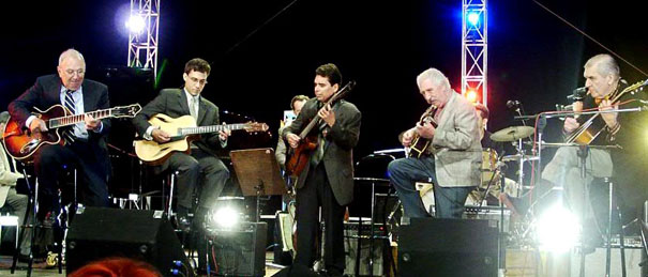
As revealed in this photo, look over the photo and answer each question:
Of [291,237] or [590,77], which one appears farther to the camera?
[291,237]

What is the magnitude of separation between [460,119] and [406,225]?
4.41 feet

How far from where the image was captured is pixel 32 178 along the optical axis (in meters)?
7.34

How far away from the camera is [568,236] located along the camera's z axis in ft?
18.9

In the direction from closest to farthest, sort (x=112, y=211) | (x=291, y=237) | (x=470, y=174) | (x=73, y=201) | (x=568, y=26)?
(x=112, y=211)
(x=470, y=174)
(x=73, y=201)
(x=291, y=237)
(x=568, y=26)

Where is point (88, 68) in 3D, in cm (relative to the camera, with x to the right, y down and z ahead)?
(-407, -120, 1264)

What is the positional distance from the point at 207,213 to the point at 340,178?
1.42 meters

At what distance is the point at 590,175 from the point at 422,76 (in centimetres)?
157

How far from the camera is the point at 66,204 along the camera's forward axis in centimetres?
732

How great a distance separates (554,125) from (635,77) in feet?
24.3

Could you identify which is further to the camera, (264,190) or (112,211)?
(264,190)

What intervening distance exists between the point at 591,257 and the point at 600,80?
141cm

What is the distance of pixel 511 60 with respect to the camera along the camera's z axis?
47.8 feet

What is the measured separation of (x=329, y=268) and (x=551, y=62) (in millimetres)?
9523

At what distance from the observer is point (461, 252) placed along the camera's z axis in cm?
449

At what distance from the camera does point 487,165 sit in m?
8.17

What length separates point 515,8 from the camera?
1446 centimetres

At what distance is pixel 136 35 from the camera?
13.1 m

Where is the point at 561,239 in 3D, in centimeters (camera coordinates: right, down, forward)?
(188, 80, 579)

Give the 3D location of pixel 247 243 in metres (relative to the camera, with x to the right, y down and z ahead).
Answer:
(-0.68, 0.94, 6.54)

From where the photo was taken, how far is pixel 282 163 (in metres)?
6.32

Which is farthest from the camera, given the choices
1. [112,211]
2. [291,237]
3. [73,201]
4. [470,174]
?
[291,237]

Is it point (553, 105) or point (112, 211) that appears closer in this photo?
point (112, 211)
